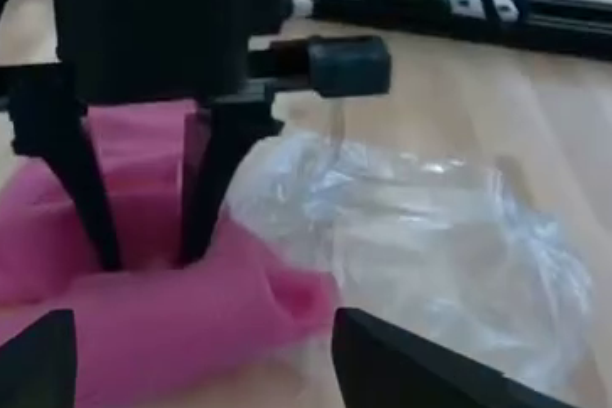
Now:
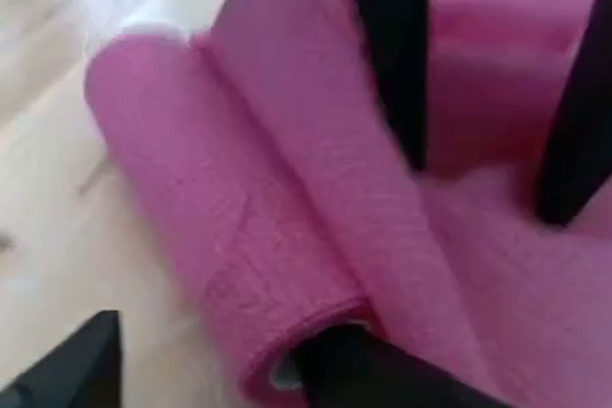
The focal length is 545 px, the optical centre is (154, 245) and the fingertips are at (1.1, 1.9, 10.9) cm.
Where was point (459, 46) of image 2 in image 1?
[119, 191]
